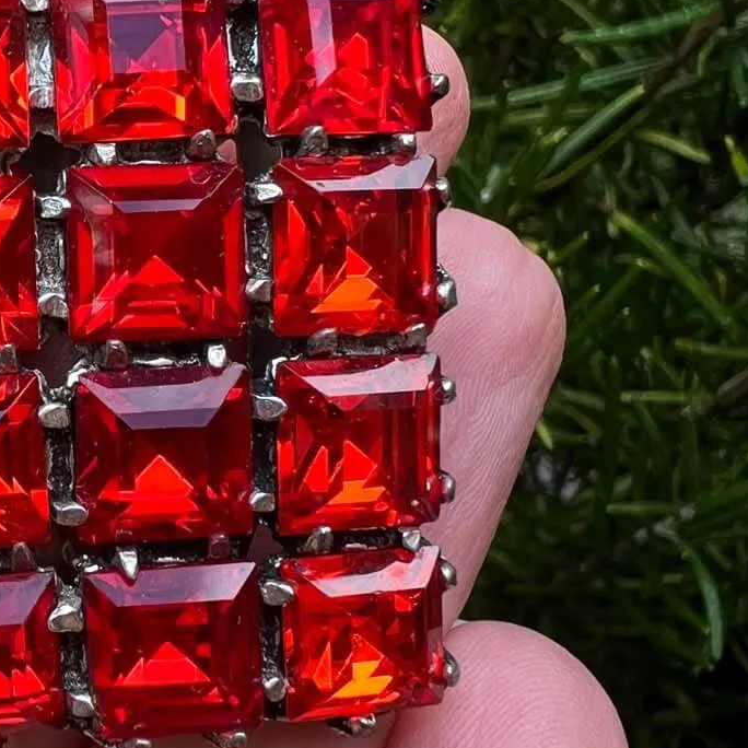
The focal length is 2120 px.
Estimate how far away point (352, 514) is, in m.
0.124
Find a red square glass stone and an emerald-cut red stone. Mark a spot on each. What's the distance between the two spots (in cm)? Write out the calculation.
Red square glass stone: at (140, 54), depth: about 11.8 cm
Emerald-cut red stone: at (156, 252), depth: about 11.9 cm
Gap across the image: about 1.1 cm
Depth gap = 11.9 - 11.8 = 0.1 cm
Distance = sqrt(gap across the image^2 + depth gap^2) = sqrt(1.1^2 + 0.1^2) = 1.1 cm
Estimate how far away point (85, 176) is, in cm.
11.9
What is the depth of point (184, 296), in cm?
12.0
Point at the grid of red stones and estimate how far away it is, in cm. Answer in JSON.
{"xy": [149, 302], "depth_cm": 12.0}
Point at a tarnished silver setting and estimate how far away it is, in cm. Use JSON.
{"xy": [127, 354], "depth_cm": 12.2}
